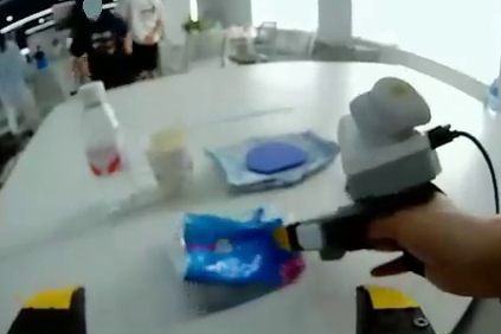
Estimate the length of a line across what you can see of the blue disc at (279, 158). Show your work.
Actual span ≈ 10.2 cm
Opposite edges: (246, 158), (307, 158)
Span in the image = 307 − 246 = 61 px
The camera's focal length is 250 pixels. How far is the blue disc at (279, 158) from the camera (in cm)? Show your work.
Depth = focal length × actual span ÷ span in the image = 250 × 10.2 ÷ 61 = 41.8 cm
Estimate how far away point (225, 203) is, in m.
0.337
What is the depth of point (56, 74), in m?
1.988
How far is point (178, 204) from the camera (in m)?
0.340
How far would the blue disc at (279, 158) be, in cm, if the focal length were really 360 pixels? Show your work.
Depth = focal length × actual span ÷ span in the image = 360 × 10.2 ÷ 61 = 60.2 cm
